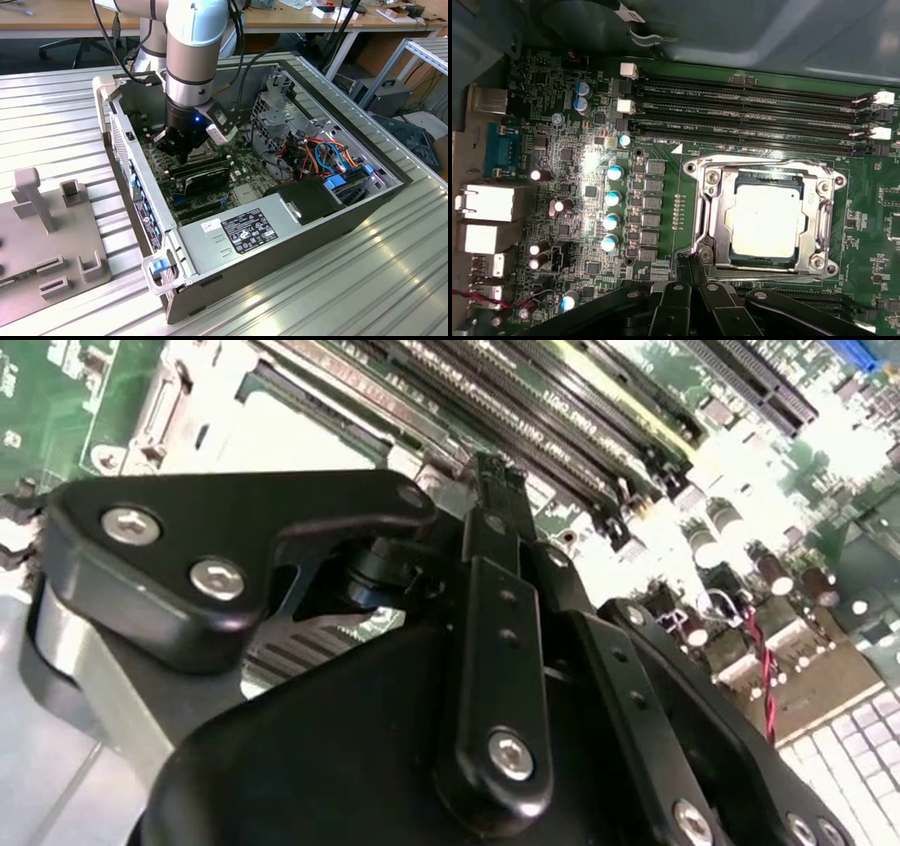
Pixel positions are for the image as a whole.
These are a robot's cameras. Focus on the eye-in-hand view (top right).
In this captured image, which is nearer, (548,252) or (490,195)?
(490,195)

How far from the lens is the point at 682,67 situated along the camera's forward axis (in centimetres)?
17.2

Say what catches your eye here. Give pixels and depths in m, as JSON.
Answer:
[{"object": "socket", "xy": [763, 213], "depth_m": 0.167}]

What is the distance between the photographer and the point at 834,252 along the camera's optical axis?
0.178 metres

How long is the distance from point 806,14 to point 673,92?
0.081 meters

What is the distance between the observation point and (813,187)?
17.0cm

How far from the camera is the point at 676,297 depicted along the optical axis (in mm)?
102

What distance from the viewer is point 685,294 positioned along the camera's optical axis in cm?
10.4

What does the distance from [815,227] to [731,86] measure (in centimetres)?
10.2

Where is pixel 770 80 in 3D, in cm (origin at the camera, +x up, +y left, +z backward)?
(5.8, -6.0, -17.3)

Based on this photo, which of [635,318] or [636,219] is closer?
[635,318]

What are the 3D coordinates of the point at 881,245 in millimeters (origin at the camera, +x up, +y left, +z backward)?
(-47, -135, -179)

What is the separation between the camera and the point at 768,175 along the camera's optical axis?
0.172 m

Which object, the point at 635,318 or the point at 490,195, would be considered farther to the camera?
the point at 490,195

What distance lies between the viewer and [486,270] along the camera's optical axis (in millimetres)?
152

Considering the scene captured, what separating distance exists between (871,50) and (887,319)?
0.168 meters

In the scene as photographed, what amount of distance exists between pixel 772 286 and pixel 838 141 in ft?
0.333

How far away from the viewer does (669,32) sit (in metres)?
0.147
